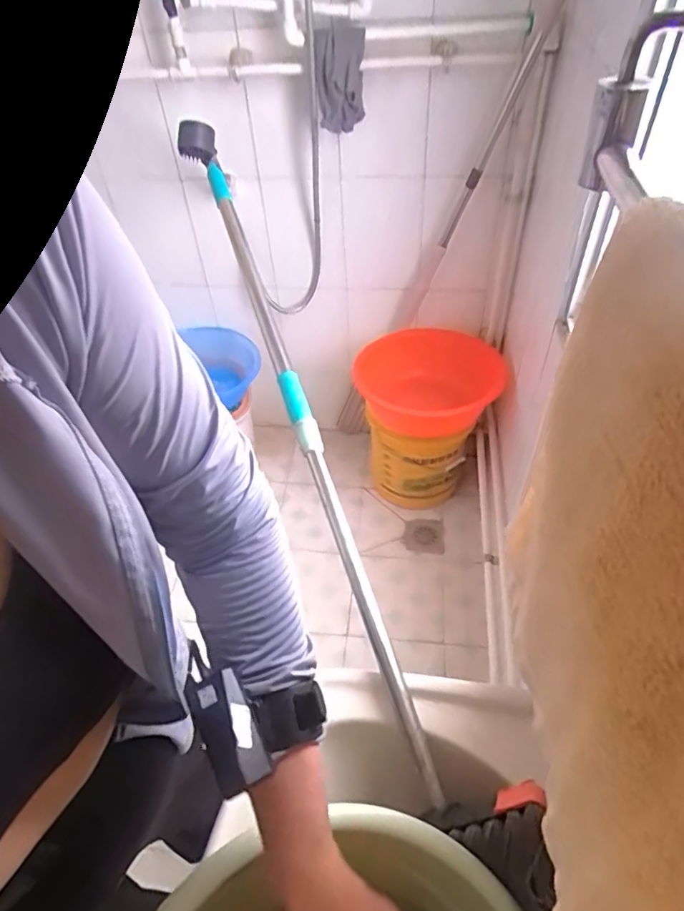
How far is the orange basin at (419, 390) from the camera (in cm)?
133.4
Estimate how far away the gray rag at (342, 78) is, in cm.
103.3
